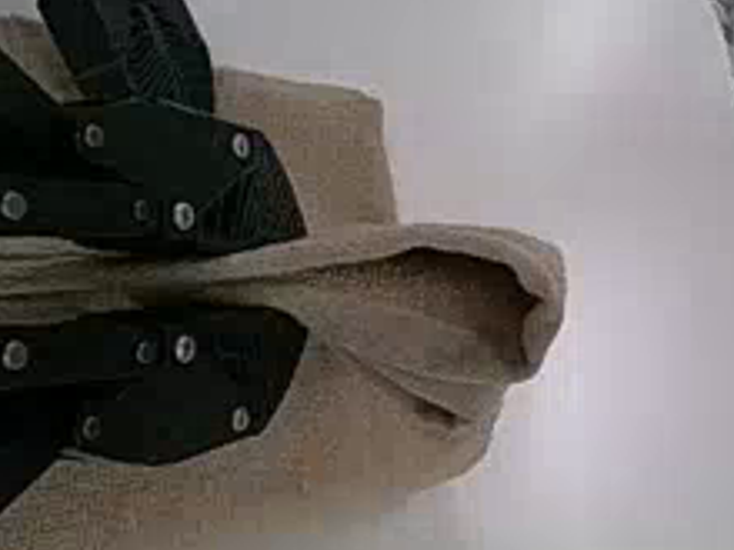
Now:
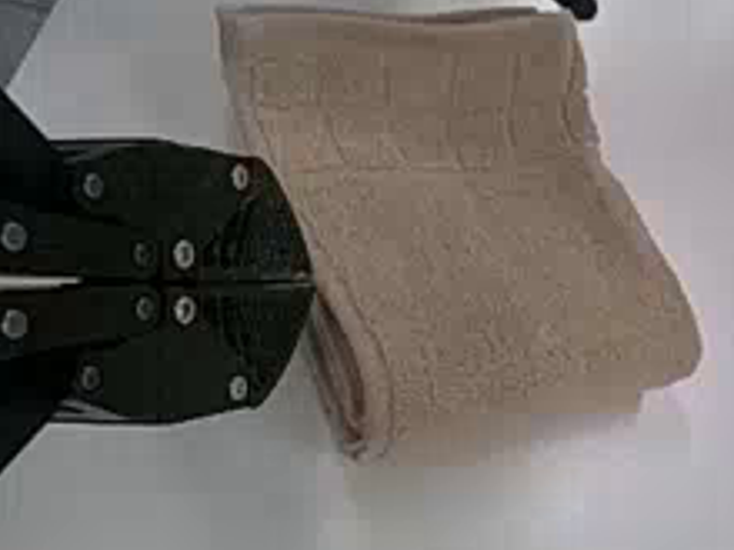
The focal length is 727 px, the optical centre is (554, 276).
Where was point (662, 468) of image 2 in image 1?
[395, 539]
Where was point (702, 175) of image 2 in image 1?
[571, 216]
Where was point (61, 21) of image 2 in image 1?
out of view
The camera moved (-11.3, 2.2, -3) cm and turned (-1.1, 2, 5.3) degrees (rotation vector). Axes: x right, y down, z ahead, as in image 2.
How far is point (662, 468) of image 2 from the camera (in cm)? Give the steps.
In image 1: (395, 539)
Lens distortion: small
Without the rotation = (395, 539) rotated by (1.1, -2, -5.3) degrees = (394, 540)
Disparity in x = 394 - 662 = -268 px
Pixels from centre = 394 - 554 = -160 px
Depth = (focal length * move right - pixels from centre * move ahead) / disparity = (727 * (-11.3) - (-160) * (-3)) / (-268) = (-8215.1 - 480) / (-268) = -8695.1 / (-268) = 32.4 cm
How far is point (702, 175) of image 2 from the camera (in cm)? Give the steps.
In image 1: (571, 216)
Lens distortion: small
Without the rotation = (571, 216) rotated by (1.1, -2, -5.3) degrees = (539, 202)
Disparity in x = 539 - 702 = -163 px
Pixels from centre = 539 - 554 = -15 px
Depth = (focal length * move right - pixels from centre * move ahead) / disparity = (727 * (-11.3) - (-15) * (-3)) / (-163) = (-8215.1 - 45) / (-163) = -8260.1 / (-163) = 50.7 cm
